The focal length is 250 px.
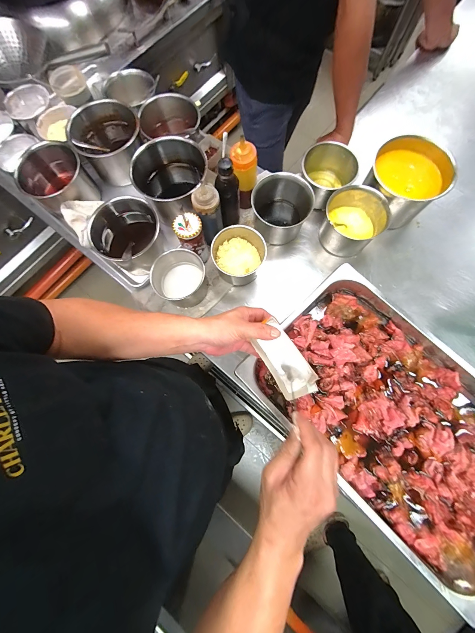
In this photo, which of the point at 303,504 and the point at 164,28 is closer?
the point at 303,504

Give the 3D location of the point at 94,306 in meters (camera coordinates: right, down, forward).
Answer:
(-0.213, -0.015, 0.374)

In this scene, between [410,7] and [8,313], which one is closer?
[8,313]

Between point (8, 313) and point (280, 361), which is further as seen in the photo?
point (280, 361)

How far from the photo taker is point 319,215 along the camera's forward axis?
0.67 meters

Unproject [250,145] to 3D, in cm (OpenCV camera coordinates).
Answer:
(2.8, -36.2, 53.0)

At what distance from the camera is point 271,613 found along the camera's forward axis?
10.14 inches

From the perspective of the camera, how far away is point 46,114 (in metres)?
0.67

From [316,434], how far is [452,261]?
648 mm

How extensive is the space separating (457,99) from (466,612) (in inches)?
48.72

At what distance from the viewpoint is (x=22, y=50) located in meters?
0.92

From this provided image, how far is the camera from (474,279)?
0.62 m

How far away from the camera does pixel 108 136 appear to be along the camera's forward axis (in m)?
0.70

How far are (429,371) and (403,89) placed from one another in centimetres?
86.5

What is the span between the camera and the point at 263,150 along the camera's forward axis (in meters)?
0.98

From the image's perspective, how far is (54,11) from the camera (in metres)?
0.91

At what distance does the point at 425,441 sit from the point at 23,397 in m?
0.62

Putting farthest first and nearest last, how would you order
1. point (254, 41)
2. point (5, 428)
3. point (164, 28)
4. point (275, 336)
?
1. point (164, 28)
2. point (254, 41)
3. point (275, 336)
4. point (5, 428)

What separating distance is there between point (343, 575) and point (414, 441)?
912 mm

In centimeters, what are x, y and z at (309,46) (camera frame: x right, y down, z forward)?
(21.2, -79.2, 73.6)

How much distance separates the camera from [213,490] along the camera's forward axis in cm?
36.2

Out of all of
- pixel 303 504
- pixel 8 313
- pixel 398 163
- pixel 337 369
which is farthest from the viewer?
pixel 398 163

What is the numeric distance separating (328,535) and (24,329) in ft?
4.91
